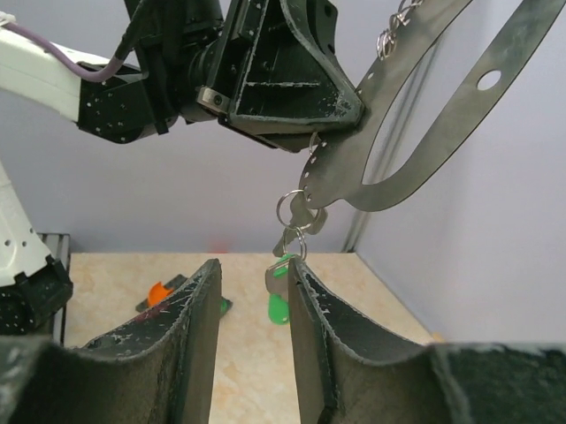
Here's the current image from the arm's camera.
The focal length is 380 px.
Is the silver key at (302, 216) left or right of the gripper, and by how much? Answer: Maybe 24 mm right.
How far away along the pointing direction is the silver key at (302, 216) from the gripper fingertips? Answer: 48 mm.
